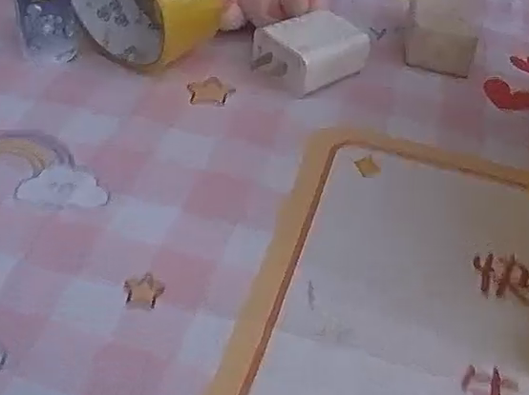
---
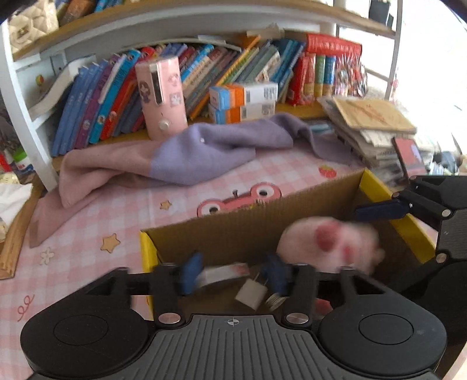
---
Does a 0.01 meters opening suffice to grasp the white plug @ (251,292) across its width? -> No.
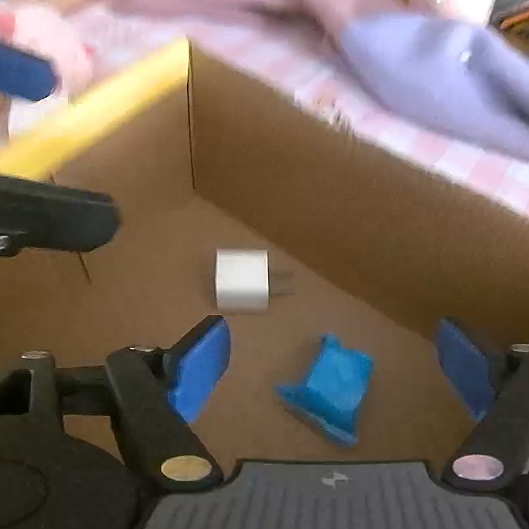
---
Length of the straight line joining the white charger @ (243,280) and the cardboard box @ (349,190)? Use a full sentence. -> distance from the white charger @ (243,280) to the cardboard box @ (349,190) is roughly 0.075 meters
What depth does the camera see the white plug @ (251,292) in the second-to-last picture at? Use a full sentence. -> The scene depth at the white plug @ (251,292) in the second-to-last picture is 0.213 meters.
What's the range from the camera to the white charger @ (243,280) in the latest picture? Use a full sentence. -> The estimated depth of the white charger @ (243,280) in the latest picture from the camera is 0.258 meters.
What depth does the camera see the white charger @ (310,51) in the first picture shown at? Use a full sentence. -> Measured from the camera, the white charger @ (310,51) in the first picture shown is 0.363 meters away.
